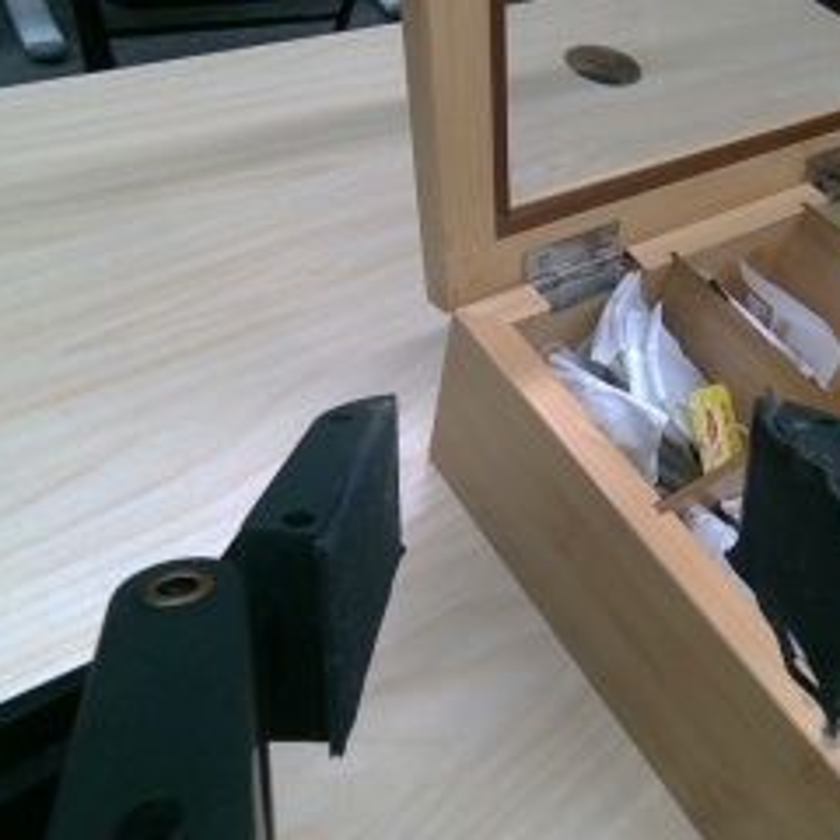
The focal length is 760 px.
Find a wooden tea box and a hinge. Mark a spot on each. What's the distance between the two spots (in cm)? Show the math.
Wooden tea box: pixel (649, 152), depth ≈ 24.6 cm
Hinge: pixel (575, 267), depth ≈ 23.7 cm
Offset across the image ≈ 4.6 cm
Depth offset = 24.6 - 23.7 = 0.9 cm
Distance = sqrt(offset across the image^2 + depth offset^2) = sqrt(4.6^2 + 0.9^2) = 4.7 cm
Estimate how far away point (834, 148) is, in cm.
29.3
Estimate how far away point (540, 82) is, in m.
0.216
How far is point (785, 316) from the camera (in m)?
0.262
